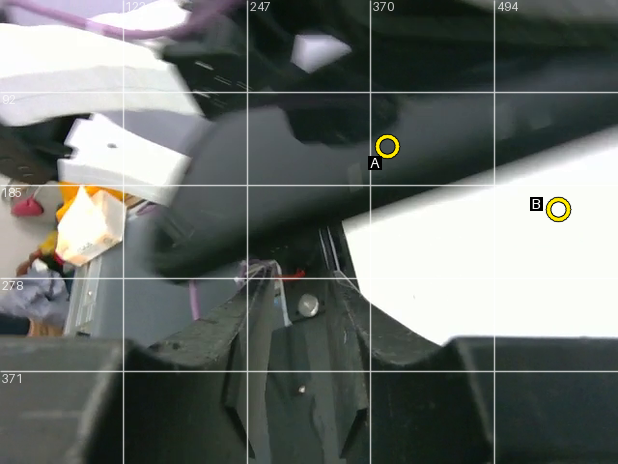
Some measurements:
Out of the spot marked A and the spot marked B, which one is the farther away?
The spot marked B

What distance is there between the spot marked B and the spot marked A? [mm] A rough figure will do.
430 millimeters

